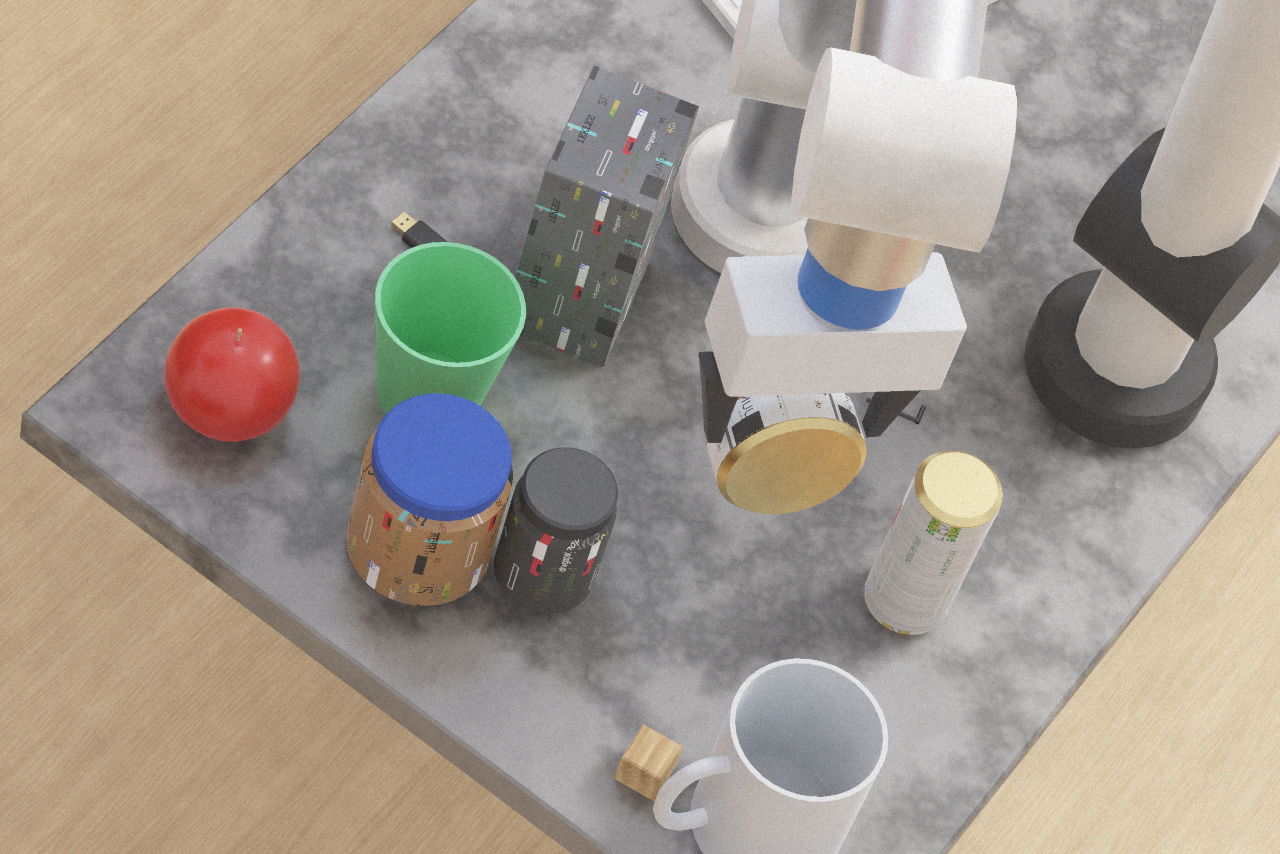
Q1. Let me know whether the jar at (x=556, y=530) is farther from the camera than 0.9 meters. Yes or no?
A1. Yes.

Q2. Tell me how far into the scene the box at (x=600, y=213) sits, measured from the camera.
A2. ~2.22 meters.

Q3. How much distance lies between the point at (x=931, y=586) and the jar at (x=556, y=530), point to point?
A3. ~0.23 meters.

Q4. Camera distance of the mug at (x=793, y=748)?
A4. ~2.20 meters.

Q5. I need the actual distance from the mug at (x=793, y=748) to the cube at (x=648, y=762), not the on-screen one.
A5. ~0.09 meters.

